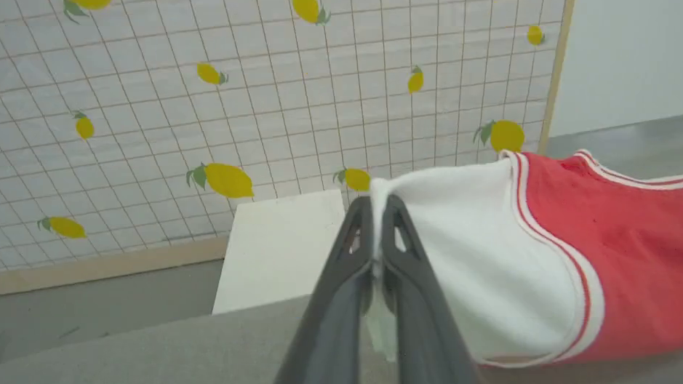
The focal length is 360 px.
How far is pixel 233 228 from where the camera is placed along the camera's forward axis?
705mm

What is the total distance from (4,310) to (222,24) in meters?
0.81

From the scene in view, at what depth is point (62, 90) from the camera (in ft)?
1.93

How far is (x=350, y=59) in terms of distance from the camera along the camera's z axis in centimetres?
62.0

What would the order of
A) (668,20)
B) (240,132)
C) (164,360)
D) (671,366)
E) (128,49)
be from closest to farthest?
(671,366) → (164,360) → (128,49) → (240,132) → (668,20)

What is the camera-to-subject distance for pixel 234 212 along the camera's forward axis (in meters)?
0.77

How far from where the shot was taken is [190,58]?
0.59m

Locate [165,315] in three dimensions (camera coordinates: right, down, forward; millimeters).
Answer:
(-353, 247, 733)

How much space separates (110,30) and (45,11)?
89mm

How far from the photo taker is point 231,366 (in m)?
0.23

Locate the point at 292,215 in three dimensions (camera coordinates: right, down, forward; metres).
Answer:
(-0.097, 0.046, 0.717)

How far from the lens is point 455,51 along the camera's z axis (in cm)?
63.3

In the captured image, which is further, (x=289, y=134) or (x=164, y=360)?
(x=289, y=134)

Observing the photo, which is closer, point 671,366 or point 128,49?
point 671,366

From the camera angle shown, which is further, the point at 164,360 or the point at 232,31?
the point at 232,31

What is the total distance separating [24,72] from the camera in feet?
1.85

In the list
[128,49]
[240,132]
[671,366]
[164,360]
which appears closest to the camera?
[671,366]

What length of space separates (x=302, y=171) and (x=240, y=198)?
0.14m

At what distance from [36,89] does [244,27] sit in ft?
1.15

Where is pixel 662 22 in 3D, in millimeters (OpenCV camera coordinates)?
(824, -436, 817)

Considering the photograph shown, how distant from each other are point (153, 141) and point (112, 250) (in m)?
0.29

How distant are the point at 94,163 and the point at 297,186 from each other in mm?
372

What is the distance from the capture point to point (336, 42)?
23.63 inches
